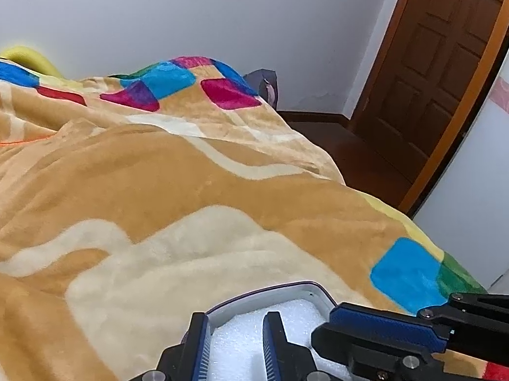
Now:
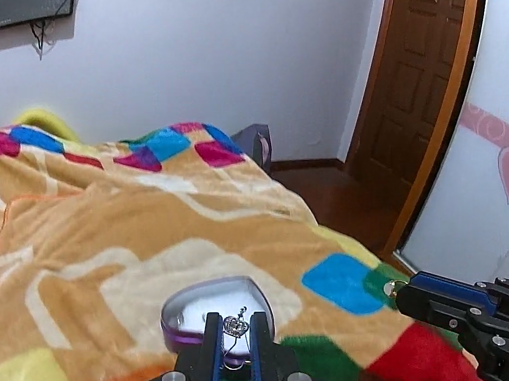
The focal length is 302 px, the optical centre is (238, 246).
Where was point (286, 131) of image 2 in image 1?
[292, 81]
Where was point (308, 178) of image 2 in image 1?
[311, 131]
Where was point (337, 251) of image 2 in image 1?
[403, 235]
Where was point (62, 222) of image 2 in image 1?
[18, 178]
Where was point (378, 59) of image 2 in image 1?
[397, 19]
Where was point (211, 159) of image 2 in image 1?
[220, 100]
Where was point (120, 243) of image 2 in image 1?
[100, 212]
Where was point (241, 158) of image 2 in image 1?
[256, 100]
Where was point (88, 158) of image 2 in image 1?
[69, 94]
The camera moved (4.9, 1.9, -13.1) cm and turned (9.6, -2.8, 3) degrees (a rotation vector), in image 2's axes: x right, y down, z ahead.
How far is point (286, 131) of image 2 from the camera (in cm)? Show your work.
Match in image 1: (292, 81)
Lens distortion: too large to triangulate
Depth ≈ 189.7 cm
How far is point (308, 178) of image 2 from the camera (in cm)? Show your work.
Match in image 1: (311, 131)
Lens distortion: too large to triangulate
Depth ≈ 207.6 cm
